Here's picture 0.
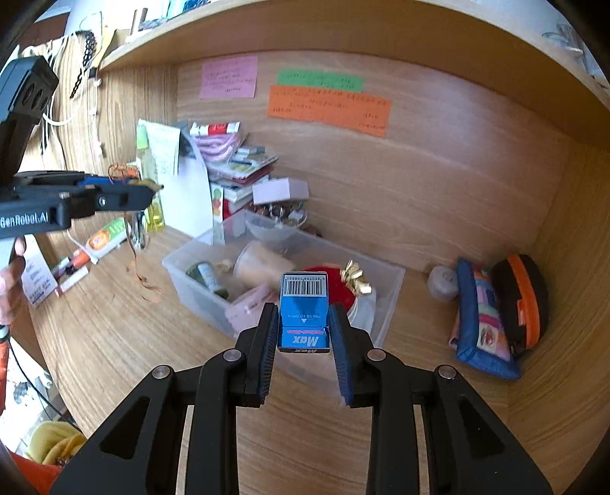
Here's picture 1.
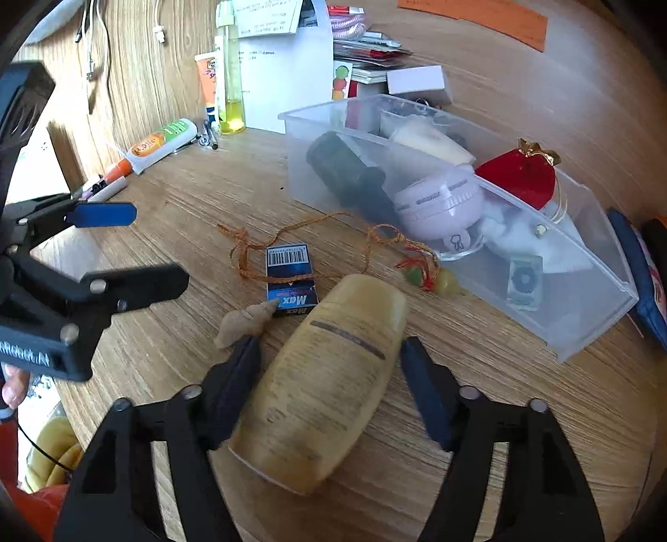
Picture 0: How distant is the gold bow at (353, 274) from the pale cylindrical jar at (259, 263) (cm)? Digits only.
11.5
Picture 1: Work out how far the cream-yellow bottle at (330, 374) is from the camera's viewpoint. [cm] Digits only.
9.4
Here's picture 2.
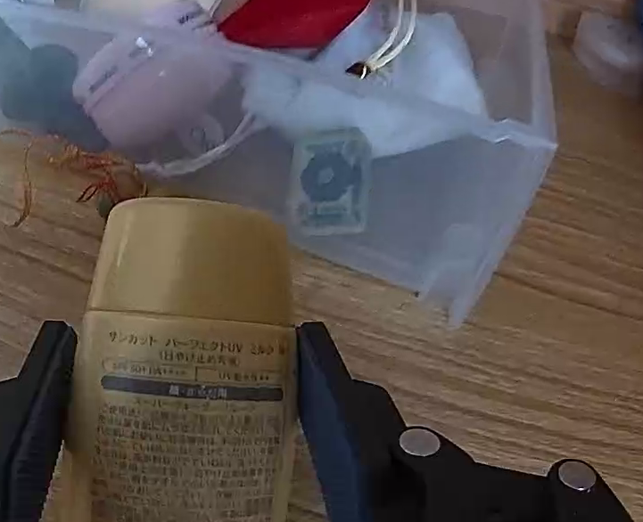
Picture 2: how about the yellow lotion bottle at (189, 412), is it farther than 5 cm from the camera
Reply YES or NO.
YES
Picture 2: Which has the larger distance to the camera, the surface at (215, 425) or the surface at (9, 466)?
surface at (215, 425)
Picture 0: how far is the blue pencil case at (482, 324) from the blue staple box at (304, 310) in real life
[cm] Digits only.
26.4
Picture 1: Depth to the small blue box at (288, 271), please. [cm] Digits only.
15.0
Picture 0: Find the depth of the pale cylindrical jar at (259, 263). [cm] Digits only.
29.0
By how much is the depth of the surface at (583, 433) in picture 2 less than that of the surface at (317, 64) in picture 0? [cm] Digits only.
11.8
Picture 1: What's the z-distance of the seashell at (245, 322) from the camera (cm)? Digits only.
12.5
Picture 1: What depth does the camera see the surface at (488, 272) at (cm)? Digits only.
13.6
